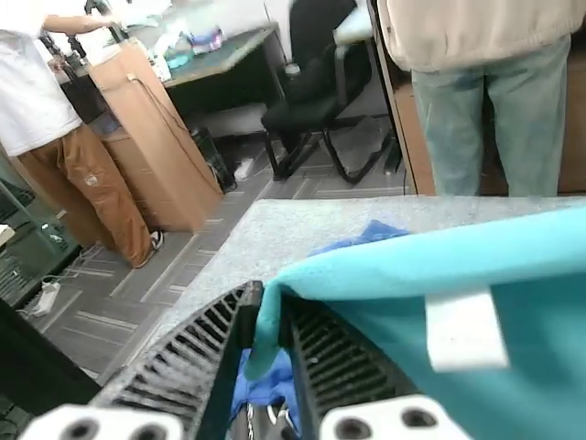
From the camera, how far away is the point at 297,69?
2261 mm

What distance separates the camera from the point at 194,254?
217.3cm

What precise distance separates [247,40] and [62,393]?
181.9cm

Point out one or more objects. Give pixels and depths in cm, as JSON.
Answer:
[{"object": "cluttered desk", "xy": [224, 50], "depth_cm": 221.5}, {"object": "black swivel chair", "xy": [315, 115], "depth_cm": 194.3}, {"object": "carpet-tiled floor", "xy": [101, 315], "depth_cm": 205.9}, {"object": "wooden cabinet", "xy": [155, 137], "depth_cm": 208.5}]

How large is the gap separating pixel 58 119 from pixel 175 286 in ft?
2.988

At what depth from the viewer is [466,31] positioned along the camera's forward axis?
35.33 inches

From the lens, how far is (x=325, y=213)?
2.229 feet

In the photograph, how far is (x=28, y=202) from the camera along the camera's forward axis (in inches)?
96.46

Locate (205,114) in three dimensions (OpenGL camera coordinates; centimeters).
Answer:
(-50.0, 67.1, -270.2)

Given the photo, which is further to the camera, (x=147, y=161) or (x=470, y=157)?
(x=147, y=161)

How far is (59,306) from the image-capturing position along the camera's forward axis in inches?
89.06

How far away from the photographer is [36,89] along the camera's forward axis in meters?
1.750

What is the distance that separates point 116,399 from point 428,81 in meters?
1.078

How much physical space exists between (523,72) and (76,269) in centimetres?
243.9

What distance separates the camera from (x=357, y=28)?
5.570ft

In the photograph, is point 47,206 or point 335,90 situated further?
point 47,206

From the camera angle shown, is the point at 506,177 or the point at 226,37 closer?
the point at 506,177

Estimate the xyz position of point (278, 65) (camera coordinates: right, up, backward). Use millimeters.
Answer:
(-22, 835, -2294)
